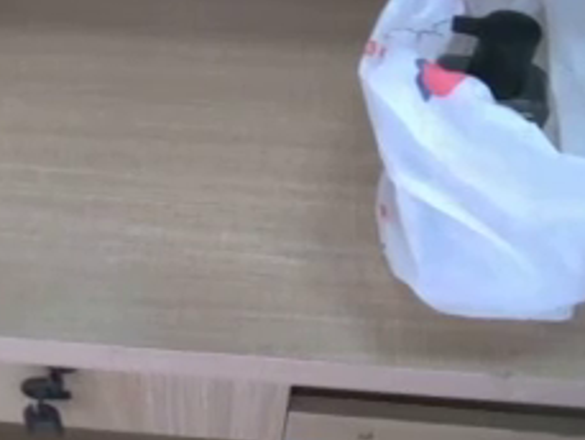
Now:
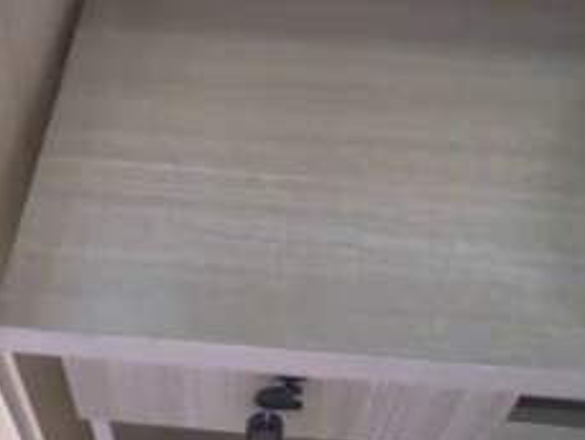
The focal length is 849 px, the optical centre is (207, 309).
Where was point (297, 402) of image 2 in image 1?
[65, 392]
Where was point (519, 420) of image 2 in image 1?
[301, 411]
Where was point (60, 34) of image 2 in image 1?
out of view
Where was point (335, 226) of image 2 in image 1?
[104, 217]
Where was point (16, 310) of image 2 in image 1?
out of view
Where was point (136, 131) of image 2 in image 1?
out of view
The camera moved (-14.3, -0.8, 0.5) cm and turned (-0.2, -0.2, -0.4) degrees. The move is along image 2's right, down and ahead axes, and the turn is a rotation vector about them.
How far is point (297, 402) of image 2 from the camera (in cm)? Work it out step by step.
Same point in image 1: (65, 392)
Lens distortion: small
Without the rotation = (65, 392) rotated by (0.2, 0.2, 0.4) degrees = (68, 388)
Parallax in x = 68 - 297 = -229 px
Pixels from centre = 68 - 207 = -139 px
Depth = (focal length * move right - pixels from centre * move ahead) / parallax = (849 * (-14.3) - (-139) * 0.5) / (-229) = (-12140.7 - (-69.5)) / (-229) = -12071.2 / (-229) = 52.7 cm
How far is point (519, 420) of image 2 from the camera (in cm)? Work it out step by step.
Same point in image 1: (301, 411)
Lens distortion: small
Without the rotation = (301, 411) rotated by (0.2, 0.2, 0.4) degrees = (303, 409)
Parallax in x = 303 - 519 = -216 px
Pixels from centre = 303 - 207 = 96 px
Depth = (focal length * move right - pixels from centre * move ahead) / parallax = (849 * (-14.3) - 96 * 0.5) / (-216) = (-12140.7 - 48) / (-216) = -12188.7 / (-216) = 56.4 cm
